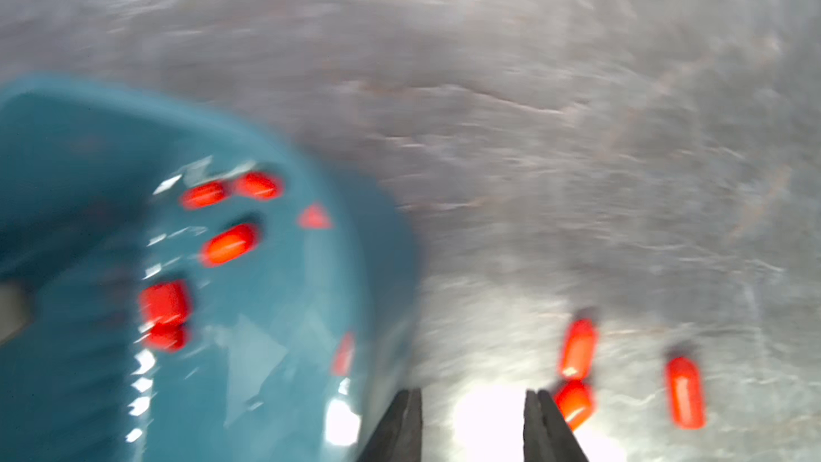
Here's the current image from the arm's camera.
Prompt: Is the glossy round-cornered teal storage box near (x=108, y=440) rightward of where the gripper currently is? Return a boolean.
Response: False

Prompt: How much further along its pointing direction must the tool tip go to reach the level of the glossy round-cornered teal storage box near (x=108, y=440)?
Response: I'd say 5.4 cm.

